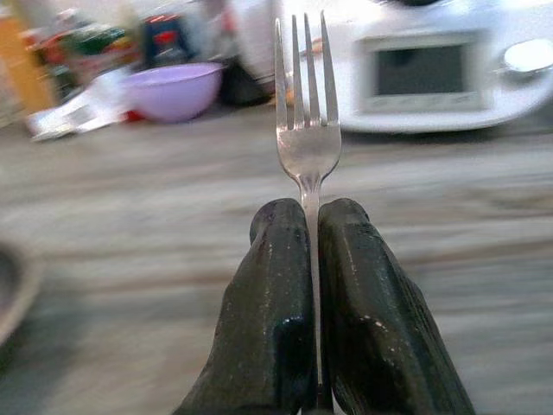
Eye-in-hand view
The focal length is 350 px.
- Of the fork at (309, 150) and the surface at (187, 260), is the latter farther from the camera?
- yep
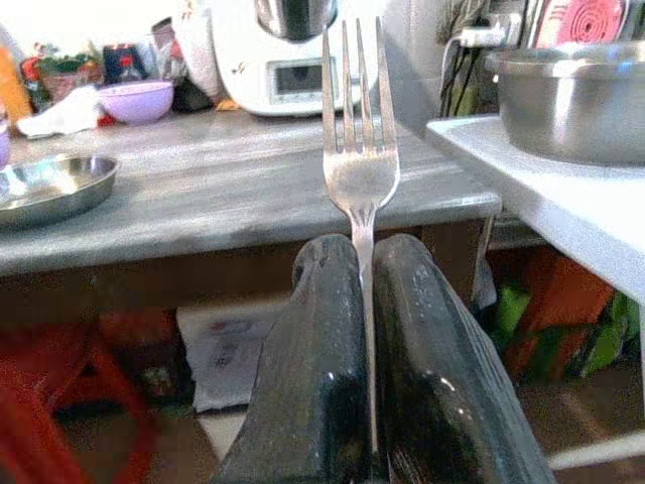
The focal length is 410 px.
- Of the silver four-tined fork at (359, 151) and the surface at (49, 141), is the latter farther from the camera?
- yep
